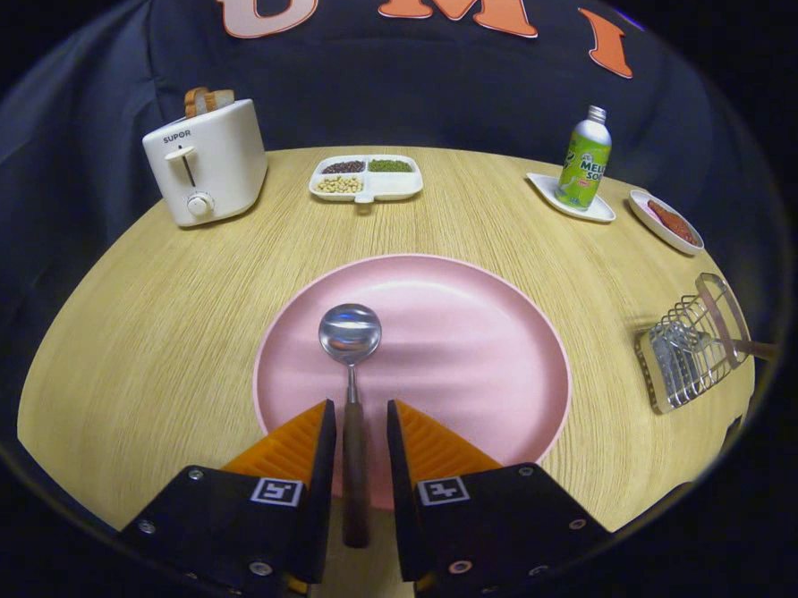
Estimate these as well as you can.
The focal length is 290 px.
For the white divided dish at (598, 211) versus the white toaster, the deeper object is the white divided dish.
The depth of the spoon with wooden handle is 8.0 inches.
